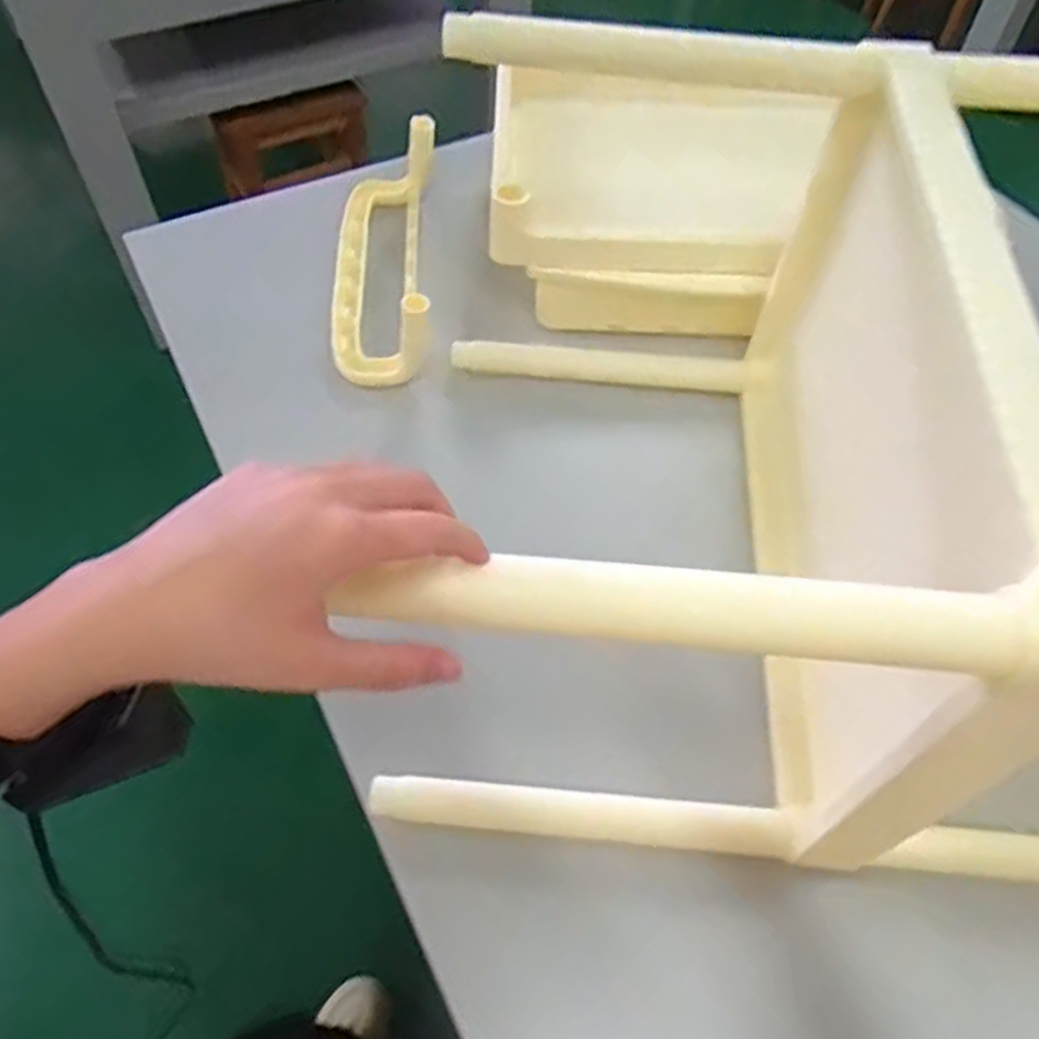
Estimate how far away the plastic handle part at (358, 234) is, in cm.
88.0
